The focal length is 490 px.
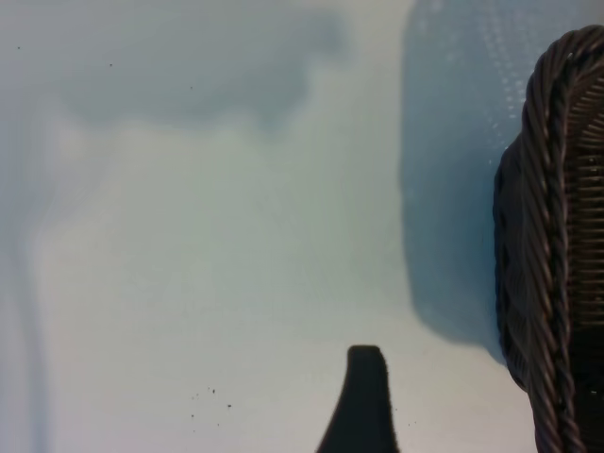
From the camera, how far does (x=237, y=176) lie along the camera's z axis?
29.0cm

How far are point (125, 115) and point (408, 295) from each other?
20.0cm

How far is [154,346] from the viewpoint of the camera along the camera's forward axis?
293 millimetres

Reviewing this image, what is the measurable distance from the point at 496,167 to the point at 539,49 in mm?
74

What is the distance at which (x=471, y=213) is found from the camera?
11.67 inches

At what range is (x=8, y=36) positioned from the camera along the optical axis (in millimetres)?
286

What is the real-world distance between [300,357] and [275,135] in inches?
5.27

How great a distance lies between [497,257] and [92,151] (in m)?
0.247

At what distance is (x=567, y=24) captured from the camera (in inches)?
11.58

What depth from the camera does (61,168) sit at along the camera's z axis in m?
0.288

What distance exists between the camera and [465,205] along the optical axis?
11.66 inches

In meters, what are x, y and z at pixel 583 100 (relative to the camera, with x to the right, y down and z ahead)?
(0.142, -0.058, 0.253)

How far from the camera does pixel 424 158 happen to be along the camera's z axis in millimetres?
294

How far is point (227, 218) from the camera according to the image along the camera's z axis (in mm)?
291

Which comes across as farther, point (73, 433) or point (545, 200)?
point (73, 433)

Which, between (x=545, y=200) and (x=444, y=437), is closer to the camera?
(x=545, y=200)

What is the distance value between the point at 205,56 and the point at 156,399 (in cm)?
20.7

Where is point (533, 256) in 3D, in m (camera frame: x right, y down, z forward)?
(0.098, 0.018, 0.214)

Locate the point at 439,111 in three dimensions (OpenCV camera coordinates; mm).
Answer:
(79, -62, 295)

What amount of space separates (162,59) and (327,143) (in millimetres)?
108

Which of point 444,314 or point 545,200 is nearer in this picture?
point 545,200
